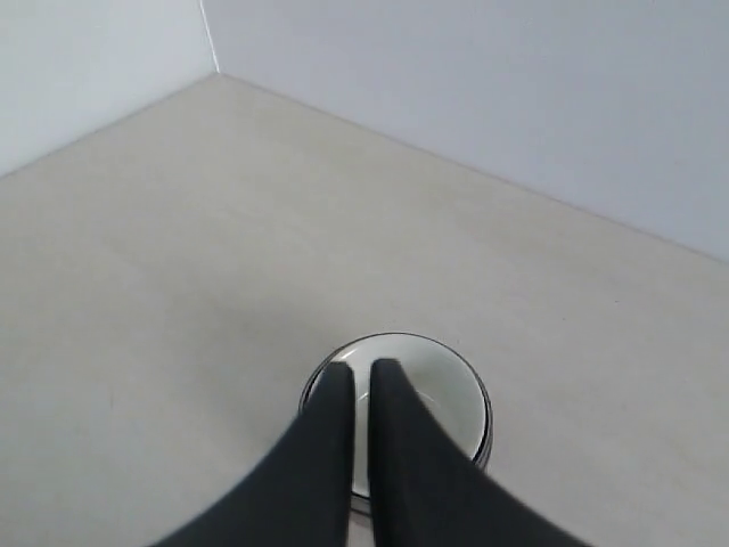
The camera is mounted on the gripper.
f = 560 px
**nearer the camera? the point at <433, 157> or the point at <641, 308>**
the point at <641, 308>

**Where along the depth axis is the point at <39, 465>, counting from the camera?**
48.0 cm

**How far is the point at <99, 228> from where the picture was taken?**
72.6 cm

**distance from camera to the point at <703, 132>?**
53.2 cm

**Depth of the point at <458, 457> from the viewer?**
8.0 cm

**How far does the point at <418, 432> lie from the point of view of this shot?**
8.6 cm

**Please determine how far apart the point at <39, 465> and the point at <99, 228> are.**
33.0 cm

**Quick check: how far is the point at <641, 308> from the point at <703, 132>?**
17.6 cm

